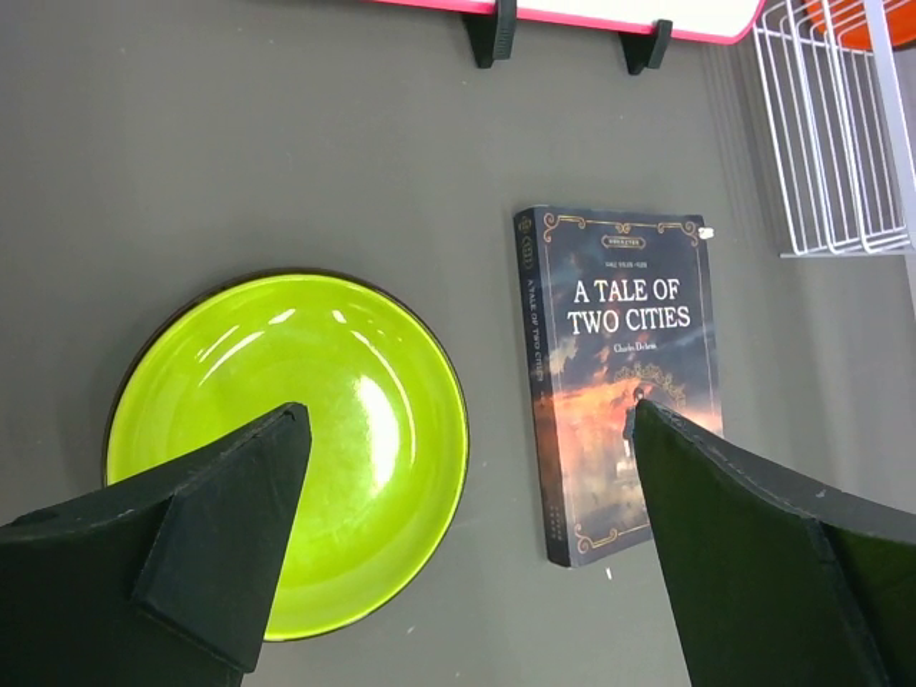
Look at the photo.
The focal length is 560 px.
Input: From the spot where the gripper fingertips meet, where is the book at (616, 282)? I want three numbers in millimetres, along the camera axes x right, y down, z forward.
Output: (94, -58, 202)
